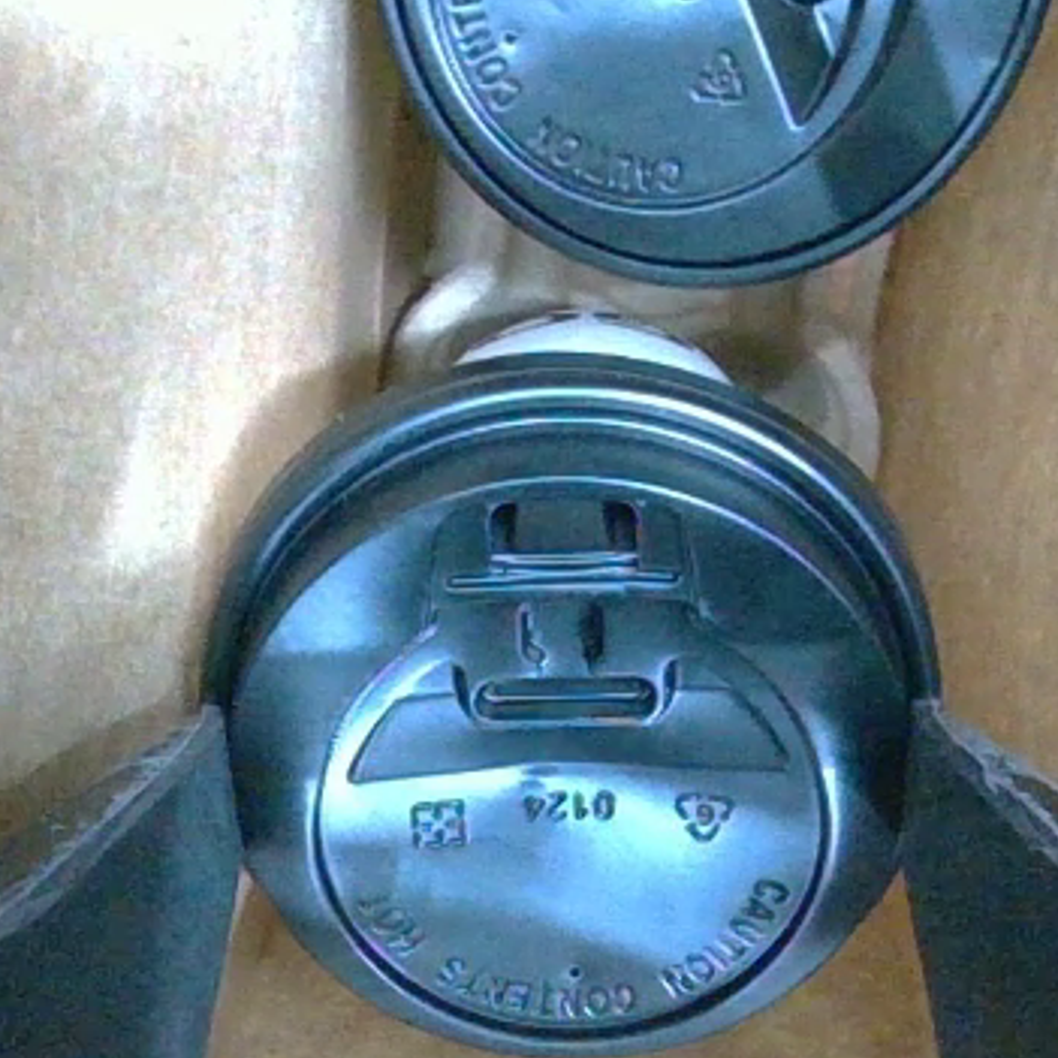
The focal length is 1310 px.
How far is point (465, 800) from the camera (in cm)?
13.2
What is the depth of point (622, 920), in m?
0.136
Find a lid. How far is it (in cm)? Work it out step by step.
Location: (571, 628)
Edge pixels: (486, 1045), (642, 364)
Size in the image = √((642 − 486)² + (1045 − 364)²) = 699 px
True size ≈ 7.4 cm
Depth = focal length × true size / size in the image = 1310 × 7.4 / 699 = 13.9 cm
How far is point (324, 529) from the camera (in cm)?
13.3
